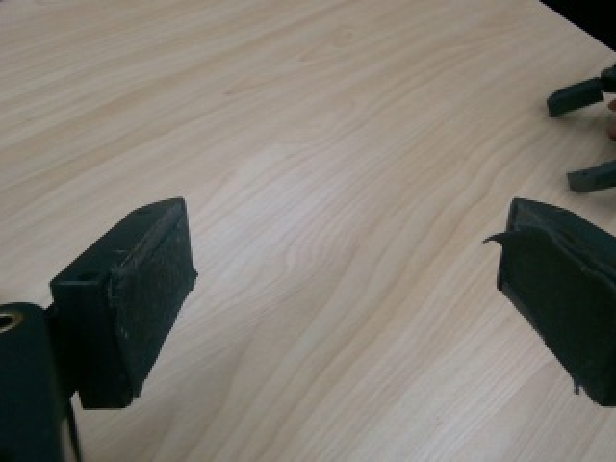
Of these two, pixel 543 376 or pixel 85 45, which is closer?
pixel 543 376

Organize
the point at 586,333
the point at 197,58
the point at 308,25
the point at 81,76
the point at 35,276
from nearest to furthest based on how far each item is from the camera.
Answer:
the point at 586,333 → the point at 35,276 → the point at 81,76 → the point at 197,58 → the point at 308,25

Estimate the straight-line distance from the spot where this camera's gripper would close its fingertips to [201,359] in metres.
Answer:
0.154

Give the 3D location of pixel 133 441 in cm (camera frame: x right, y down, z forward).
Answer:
(-8.6, 10.4, 20.7)

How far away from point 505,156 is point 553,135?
0.062 metres

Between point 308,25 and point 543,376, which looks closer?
point 543,376

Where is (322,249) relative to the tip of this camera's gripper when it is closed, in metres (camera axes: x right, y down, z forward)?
(-0.003, 0.010, 0.161)

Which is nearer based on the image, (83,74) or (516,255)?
(516,255)

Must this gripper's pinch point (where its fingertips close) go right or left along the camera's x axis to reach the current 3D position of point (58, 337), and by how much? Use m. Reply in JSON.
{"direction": "left", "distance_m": 0.054}

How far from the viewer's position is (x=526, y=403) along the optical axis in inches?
9.46

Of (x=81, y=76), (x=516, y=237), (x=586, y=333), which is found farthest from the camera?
(x=81, y=76)

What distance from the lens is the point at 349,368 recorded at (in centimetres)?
23.8

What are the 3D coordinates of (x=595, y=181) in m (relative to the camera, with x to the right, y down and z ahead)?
(0.216, -0.037, 0.305)

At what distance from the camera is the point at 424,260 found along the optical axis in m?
0.278

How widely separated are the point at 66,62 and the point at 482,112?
13.40 inches

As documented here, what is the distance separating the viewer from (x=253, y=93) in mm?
333

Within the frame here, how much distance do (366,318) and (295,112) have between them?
17.1cm

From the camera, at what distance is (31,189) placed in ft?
0.873

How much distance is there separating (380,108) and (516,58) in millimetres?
175

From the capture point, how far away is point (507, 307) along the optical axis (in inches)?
10.62

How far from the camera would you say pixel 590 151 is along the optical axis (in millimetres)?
357

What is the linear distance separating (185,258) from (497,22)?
462mm

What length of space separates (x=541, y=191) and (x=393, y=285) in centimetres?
15.8

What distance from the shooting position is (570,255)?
3.10 inches

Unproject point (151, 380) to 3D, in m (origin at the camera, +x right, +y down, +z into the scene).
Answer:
(-0.082, 0.078, 0.221)

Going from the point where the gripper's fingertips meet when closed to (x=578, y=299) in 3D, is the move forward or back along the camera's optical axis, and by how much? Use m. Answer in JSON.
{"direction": "back", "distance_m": 0.034}

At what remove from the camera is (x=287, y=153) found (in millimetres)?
308
